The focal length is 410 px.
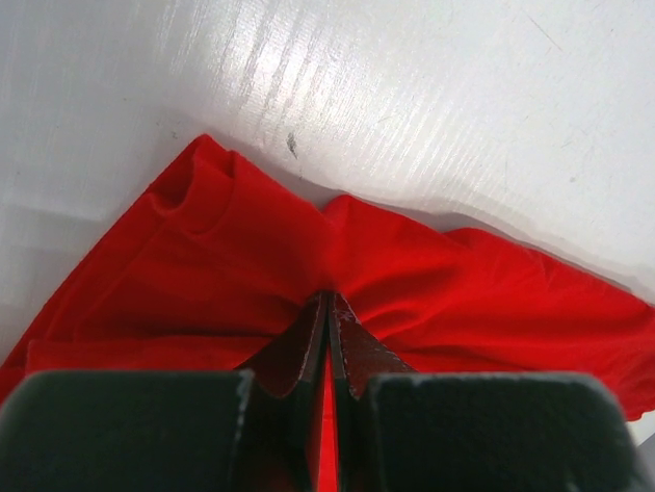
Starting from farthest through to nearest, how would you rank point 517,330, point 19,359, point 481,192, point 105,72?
point 517,330, point 481,192, point 19,359, point 105,72

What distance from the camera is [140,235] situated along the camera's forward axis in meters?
0.112

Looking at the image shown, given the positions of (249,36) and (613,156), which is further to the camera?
(613,156)

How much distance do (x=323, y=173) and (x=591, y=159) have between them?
0.126m

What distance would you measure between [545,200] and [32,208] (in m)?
0.188

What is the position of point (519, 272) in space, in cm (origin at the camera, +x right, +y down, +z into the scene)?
(8.5, 1.1, 17.8)

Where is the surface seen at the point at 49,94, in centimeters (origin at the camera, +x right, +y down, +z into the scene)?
(-6.1, -3.3, 9.0)

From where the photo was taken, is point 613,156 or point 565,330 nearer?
point 613,156

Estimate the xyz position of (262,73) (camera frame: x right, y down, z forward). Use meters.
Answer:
(-0.017, -0.044, 0.104)

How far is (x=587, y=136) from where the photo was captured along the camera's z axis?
0.166 metres

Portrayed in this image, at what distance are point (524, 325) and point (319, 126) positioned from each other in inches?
6.09

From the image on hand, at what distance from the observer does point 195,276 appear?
0.403 feet

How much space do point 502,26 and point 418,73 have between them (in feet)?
0.099

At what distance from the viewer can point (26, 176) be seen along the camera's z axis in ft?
0.319

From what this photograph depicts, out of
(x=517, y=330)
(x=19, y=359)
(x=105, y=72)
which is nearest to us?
(x=105, y=72)

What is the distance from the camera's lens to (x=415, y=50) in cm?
11.6

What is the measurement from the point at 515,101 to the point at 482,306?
8.9 cm

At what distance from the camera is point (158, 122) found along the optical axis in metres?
0.102

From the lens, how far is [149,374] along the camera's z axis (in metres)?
0.034

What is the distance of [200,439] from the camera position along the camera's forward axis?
3.0cm

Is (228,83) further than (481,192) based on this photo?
No

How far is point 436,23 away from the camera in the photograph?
0.114m

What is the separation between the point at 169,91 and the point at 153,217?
1.31 inches
